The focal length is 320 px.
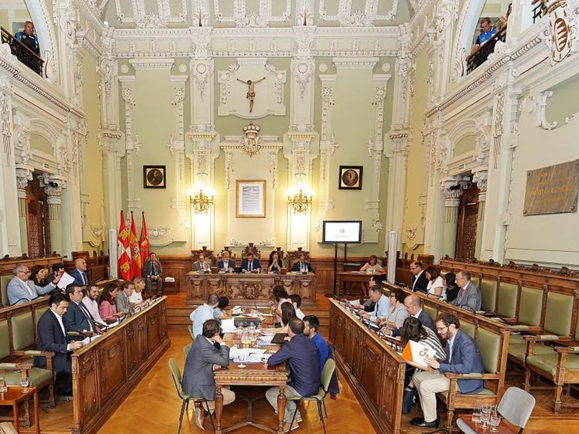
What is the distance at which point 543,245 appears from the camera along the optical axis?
16.3ft

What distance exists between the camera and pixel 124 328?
4.27 metres

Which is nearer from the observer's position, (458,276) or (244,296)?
(458,276)

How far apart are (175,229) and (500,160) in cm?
846

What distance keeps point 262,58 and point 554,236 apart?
845cm

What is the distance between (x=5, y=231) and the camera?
5.46m

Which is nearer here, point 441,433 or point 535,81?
point 441,433

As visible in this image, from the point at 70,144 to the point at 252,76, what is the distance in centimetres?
545

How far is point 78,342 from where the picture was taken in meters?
3.33

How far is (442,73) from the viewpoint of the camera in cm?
784

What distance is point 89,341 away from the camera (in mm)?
3567

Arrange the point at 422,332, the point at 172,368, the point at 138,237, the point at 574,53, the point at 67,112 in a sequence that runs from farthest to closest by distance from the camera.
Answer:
1. the point at 138,237
2. the point at 67,112
3. the point at 574,53
4. the point at 422,332
5. the point at 172,368

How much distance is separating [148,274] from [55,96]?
4755mm

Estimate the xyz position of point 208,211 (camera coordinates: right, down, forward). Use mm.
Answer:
(-2555, -164, 9792)

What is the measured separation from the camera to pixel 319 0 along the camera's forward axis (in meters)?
9.53

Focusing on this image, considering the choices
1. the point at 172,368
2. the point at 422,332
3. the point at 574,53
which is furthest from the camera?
the point at 574,53

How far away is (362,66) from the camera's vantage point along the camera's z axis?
991 centimetres

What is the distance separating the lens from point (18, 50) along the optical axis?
612cm

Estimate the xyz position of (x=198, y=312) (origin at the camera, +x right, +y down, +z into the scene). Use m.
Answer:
(-1.29, 1.34, 4.41)

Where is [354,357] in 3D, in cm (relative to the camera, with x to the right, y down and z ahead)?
(93, 207, 478)

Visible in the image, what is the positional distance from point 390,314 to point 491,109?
4.30 metres

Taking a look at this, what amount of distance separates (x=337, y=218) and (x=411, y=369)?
21.1ft

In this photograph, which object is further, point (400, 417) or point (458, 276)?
point (458, 276)
